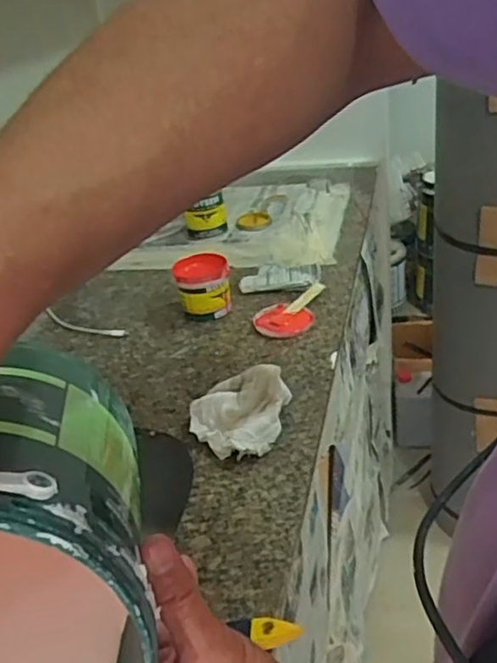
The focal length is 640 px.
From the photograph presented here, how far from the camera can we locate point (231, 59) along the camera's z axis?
242mm

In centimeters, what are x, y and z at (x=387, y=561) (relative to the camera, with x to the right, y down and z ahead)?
(34.9, 57.8, 160.6)

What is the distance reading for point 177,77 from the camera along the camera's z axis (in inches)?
9.29

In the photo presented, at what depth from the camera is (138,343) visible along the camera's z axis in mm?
882

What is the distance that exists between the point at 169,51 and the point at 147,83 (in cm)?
1.6

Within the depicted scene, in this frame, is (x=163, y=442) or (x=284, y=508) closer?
(x=284, y=508)

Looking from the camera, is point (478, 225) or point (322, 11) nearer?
point (322, 11)

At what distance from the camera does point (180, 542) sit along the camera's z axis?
583 mm

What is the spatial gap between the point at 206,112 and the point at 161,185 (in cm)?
3.2

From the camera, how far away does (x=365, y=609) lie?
4.792 feet

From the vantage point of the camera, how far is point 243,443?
651mm

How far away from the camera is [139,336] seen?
2.946 feet

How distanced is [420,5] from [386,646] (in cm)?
137.9

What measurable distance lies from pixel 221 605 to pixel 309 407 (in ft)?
0.85

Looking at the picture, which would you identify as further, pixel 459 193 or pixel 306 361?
pixel 459 193

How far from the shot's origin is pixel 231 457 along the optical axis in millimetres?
655

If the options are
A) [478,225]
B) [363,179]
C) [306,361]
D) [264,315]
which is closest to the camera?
[306,361]

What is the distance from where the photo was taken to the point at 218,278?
0.89 meters

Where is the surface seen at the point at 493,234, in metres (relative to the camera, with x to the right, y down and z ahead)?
(0.452, -0.179, 1.164)

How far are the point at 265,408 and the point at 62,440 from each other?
382 millimetres

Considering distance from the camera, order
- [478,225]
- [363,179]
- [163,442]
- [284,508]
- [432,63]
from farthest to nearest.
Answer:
1. [363,179]
2. [478,225]
3. [163,442]
4. [284,508]
5. [432,63]

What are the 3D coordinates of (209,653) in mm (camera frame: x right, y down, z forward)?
(-19, 154, 312)

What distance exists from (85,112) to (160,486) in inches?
24.02
